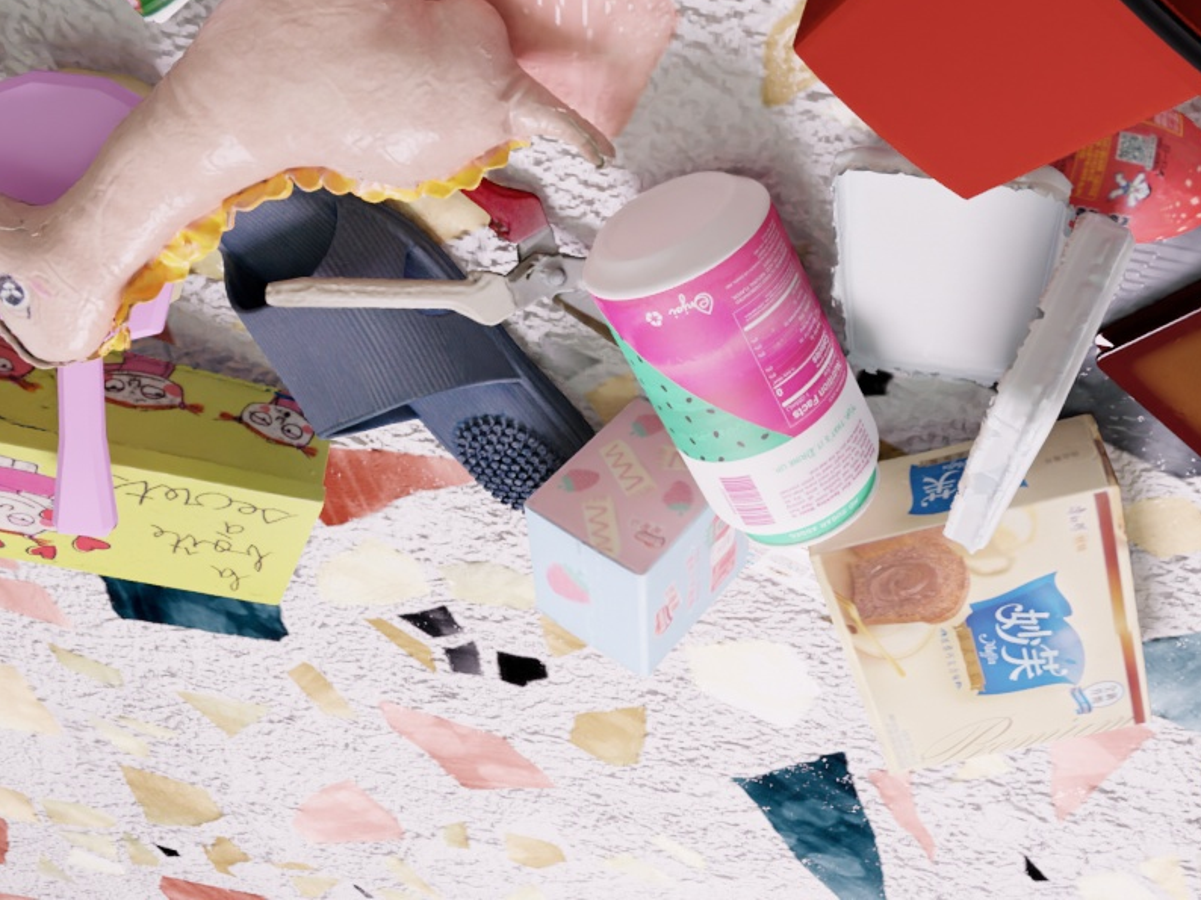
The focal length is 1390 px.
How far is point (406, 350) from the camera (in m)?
0.662
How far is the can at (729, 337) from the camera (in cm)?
63.0
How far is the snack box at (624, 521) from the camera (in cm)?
72.8
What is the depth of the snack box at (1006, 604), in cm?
73.9
